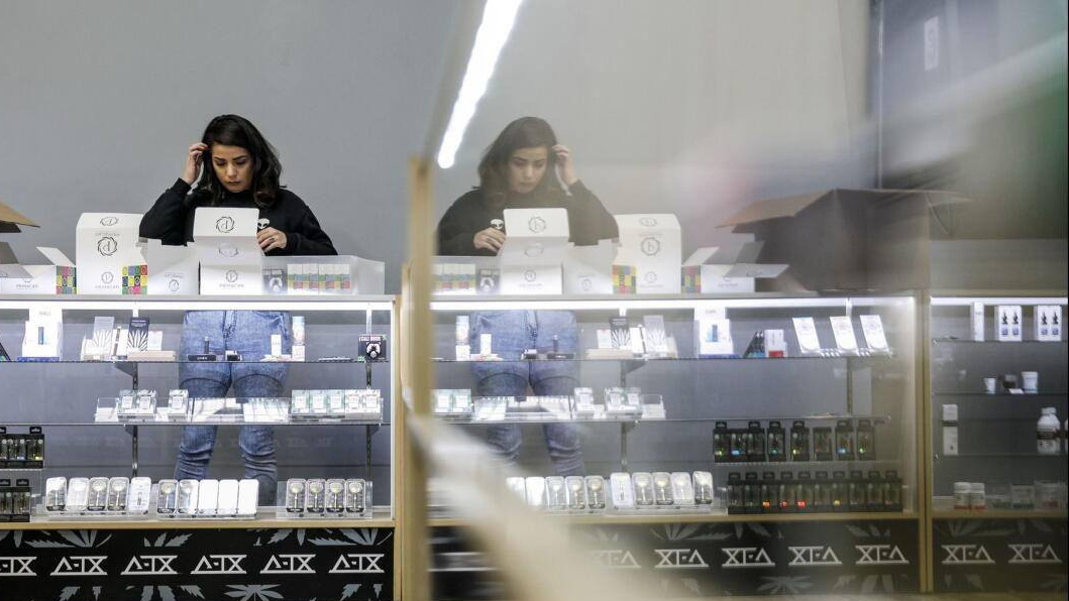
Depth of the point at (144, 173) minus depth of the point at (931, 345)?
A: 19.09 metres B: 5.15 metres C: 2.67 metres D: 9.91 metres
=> B
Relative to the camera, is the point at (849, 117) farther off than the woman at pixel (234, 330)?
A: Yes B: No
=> B
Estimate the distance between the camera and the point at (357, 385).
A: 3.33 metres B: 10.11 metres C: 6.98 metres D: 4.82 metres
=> D
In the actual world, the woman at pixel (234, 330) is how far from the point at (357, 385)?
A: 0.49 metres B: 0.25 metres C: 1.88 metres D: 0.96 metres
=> A
